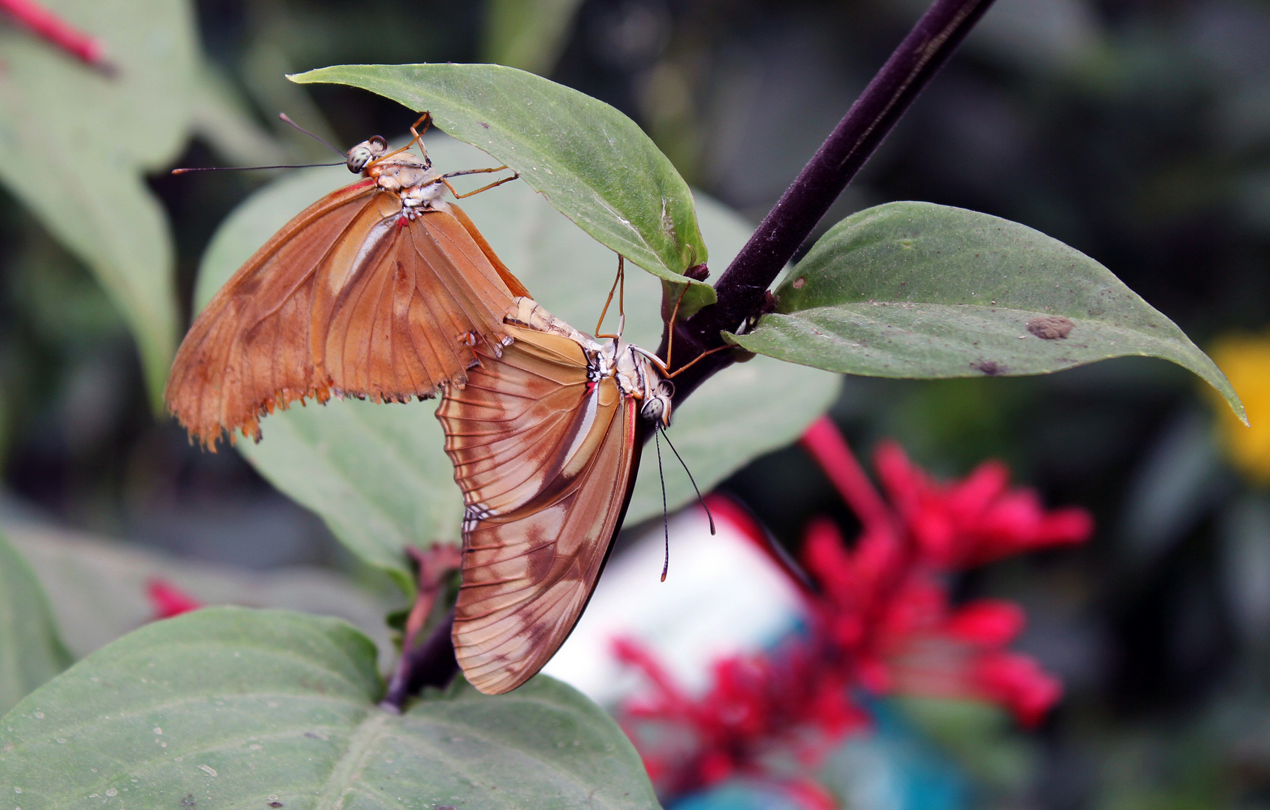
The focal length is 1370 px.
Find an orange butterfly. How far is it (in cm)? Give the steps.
Position in the image: (540, 483)
Edges: (495, 692), (574, 330)
Size in the image = √((574 - 495)² + (692 - 330)²) = 371 px
Physical size ≈ 4.4 cm
Depth = focal length × physical size / size in the image = 1370 × 4.4 / 371 = 16.2 cm
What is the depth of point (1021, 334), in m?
0.144
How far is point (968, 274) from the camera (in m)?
0.150
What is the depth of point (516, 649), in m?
0.160
